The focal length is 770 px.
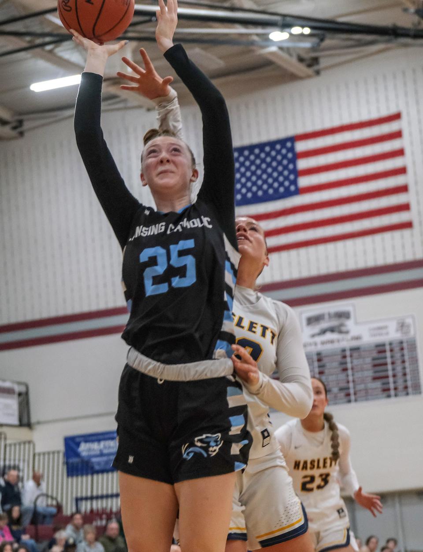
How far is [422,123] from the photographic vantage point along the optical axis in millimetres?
15867

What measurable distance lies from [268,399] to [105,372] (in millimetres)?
14423

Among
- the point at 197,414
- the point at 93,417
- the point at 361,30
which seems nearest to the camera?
the point at 197,414

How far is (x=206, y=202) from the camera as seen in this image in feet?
10.2

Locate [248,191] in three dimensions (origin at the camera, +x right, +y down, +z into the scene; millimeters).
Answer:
(820, -1853, 16969)

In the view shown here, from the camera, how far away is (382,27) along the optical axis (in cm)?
1466

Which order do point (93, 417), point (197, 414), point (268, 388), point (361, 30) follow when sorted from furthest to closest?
point (93, 417) > point (361, 30) > point (268, 388) > point (197, 414)

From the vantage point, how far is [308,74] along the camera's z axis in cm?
1683

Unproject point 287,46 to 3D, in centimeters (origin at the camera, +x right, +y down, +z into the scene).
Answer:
(156, -469, 1574)

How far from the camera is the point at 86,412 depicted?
17531 millimetres

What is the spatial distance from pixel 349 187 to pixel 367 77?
2406mm

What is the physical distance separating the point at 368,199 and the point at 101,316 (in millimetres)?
6595

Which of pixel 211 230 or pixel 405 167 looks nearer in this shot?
pixel 211 230

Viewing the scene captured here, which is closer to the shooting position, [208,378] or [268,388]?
[208,378]

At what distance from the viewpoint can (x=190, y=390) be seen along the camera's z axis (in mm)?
2750

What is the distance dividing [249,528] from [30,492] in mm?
12254

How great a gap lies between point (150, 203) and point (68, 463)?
6.14m

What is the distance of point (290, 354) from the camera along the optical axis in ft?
13.2

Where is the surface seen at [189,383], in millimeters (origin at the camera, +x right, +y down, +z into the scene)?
(-80, 385, 2758)

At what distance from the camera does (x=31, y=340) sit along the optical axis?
725 inches

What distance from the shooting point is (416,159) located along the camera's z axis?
15.9 m

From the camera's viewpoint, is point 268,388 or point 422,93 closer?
point 268,388

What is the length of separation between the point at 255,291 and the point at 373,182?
12.1 m
